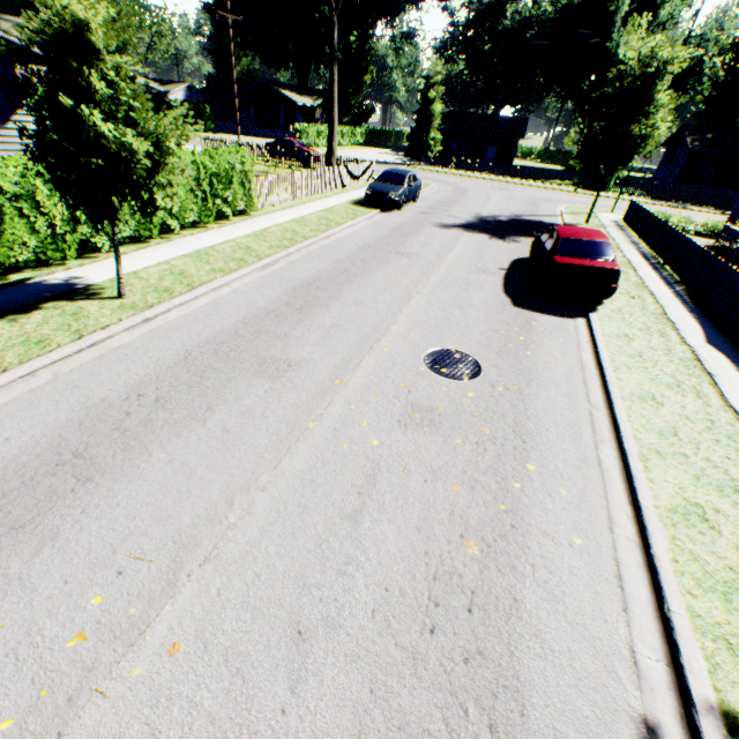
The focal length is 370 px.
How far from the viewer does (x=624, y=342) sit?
849 centimetres

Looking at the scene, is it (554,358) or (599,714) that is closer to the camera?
(599,714)

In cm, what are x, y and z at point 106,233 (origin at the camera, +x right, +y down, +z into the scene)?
(-723, -373, 1016)

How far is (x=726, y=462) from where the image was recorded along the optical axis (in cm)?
546

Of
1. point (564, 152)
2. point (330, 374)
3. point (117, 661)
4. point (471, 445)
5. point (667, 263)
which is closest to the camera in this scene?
point (117, 661)

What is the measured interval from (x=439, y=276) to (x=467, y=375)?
5295 millimetres

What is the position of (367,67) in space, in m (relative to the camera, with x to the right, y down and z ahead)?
(-0.27, -47.01, 57.53)

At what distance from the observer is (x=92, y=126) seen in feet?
19.6

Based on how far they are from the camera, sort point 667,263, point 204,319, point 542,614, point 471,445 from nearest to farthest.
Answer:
point 542,614, point 471,445, point 204,319, point 667,263

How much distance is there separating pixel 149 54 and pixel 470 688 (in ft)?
372

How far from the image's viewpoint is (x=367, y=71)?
5816 centimetres

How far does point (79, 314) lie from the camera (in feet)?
23.5

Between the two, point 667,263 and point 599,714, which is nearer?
point 599,714

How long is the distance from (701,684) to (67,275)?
1224cm

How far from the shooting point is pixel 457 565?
389 centimetres

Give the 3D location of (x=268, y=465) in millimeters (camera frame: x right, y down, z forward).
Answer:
(-1289, 1230, 4715)

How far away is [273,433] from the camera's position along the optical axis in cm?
519

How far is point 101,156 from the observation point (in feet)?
21.3

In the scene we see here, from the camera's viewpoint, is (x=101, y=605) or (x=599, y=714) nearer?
(x=599, y=714)

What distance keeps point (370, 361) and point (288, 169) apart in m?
26.5

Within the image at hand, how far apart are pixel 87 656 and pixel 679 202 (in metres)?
48.9

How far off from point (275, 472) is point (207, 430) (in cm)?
126

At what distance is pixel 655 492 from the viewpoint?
191 inches
